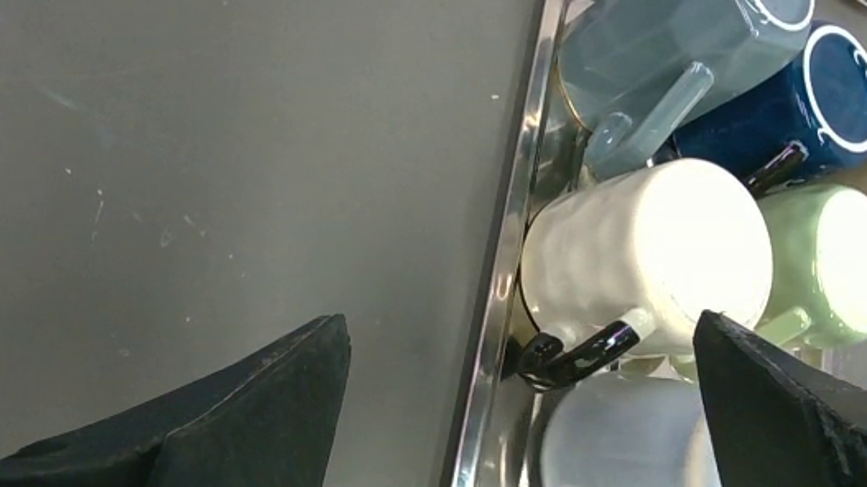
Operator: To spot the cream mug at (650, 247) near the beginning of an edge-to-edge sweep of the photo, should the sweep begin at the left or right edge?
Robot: Right
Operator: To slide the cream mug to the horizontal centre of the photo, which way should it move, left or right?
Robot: Left
